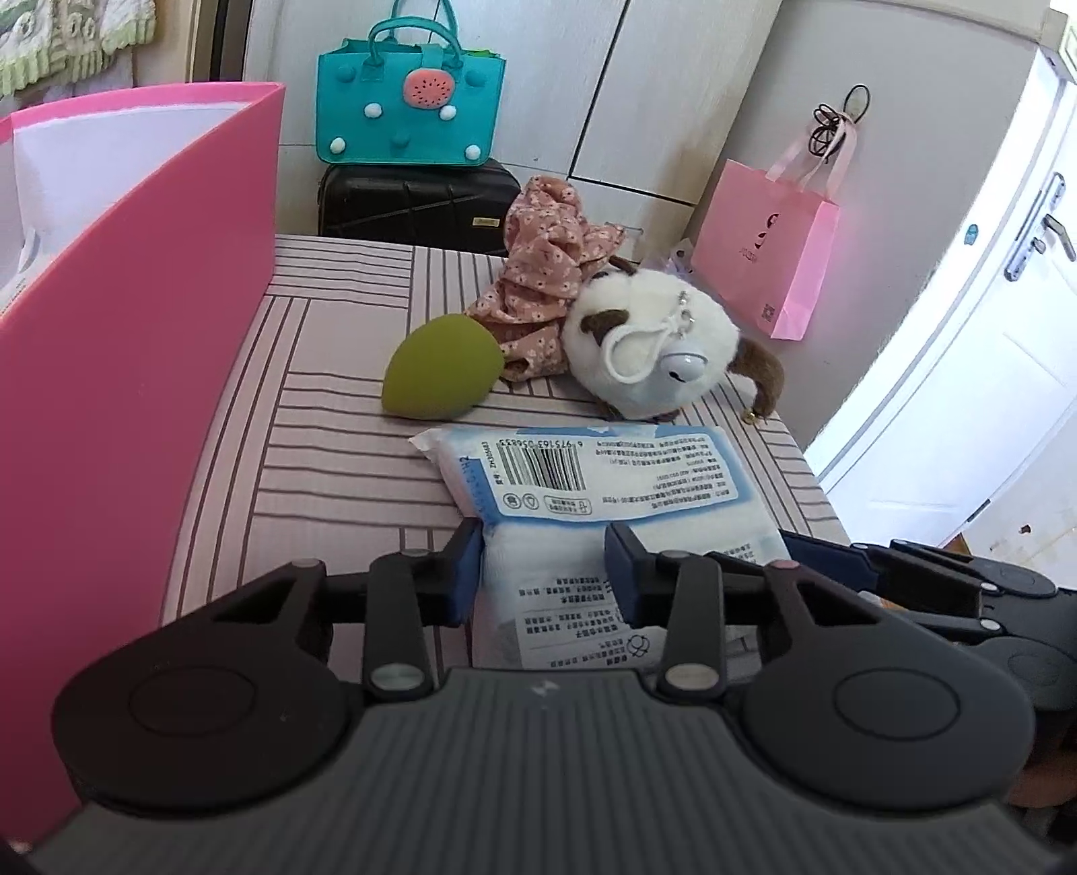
Prompt: depth of the black suitcase at (446, 208)
Measure in inches.
Response: It's 30.2 inches away.

Prompt: depth of the teal bag at (390, 101)
Measure in inches.
Response: It's 25.5 inches away.

Prompt: depth of the pink bag at (765, 244)
Measure in inches.
Response: It's 31.7 inches away.

Prompt: depth of the green ball at (446, 365)
Measure in inches.
Response: It's 7.7 inches away.

Prompt: How wide is the green ball at (446, 365), for grasping purposes? Measure in inches.
Response: Around 2.0 inches across.

Prompt: Determine the distance from the pink bag at (765, 244) to the green ball at (446, 365). Measure in inches.
Response: The distance is about 31.6 inches.

